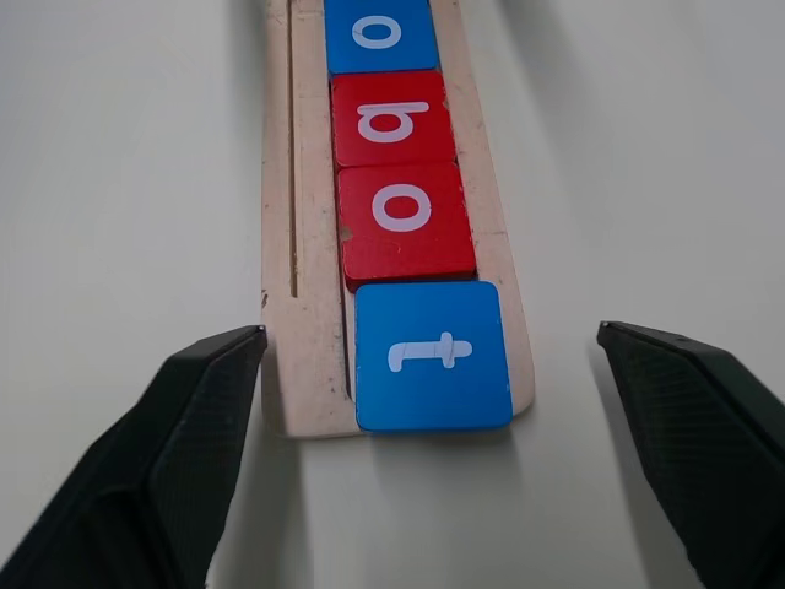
### the blue block at (432, 358) broader than 5.9 cm
no

### distance camera the blue block at (432, 358)
Round it. Tell me briefly.
Close to 11 cm.

### What's the as-the-crow-flies distance from the pale wooden tray at (307, 300) to the blue block at (432, 358)? Round it. Tell me briefly.
Somewhere around 3 cm.

